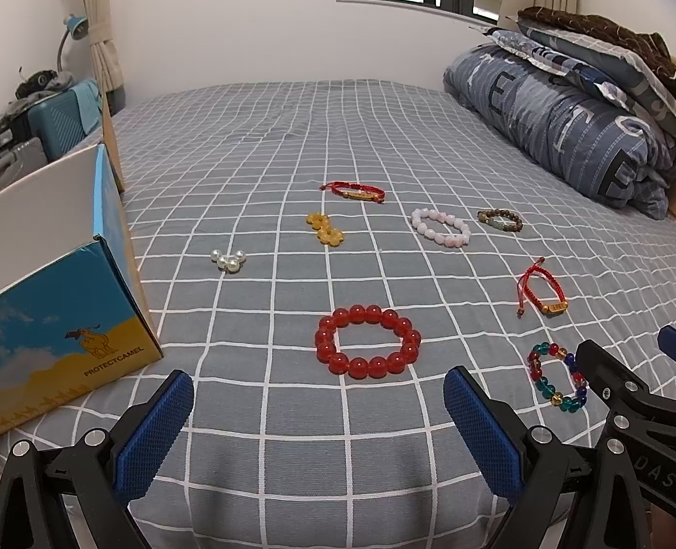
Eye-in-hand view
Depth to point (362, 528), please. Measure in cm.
12.6 centimetres.
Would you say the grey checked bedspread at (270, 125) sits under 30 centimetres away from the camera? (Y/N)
N.
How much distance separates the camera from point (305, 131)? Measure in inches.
27.5 inches.
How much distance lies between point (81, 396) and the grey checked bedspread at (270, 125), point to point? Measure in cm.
76.5 centimetres.
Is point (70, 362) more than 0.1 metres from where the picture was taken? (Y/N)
Y.
